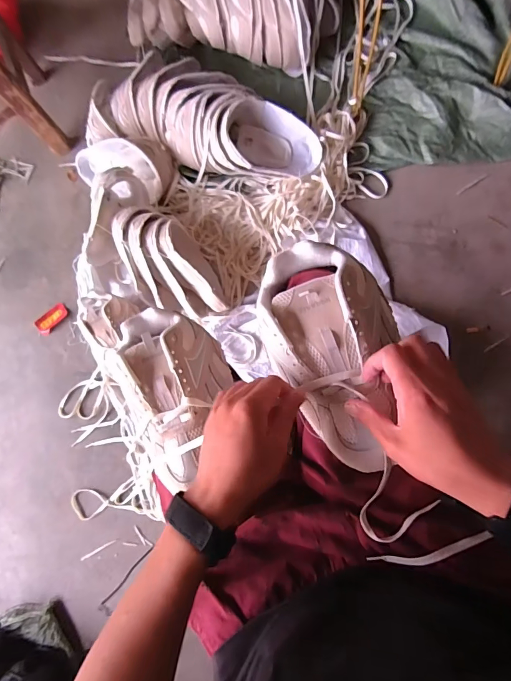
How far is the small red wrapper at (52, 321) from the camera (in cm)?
100.1
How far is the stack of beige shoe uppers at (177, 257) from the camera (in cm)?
89.0
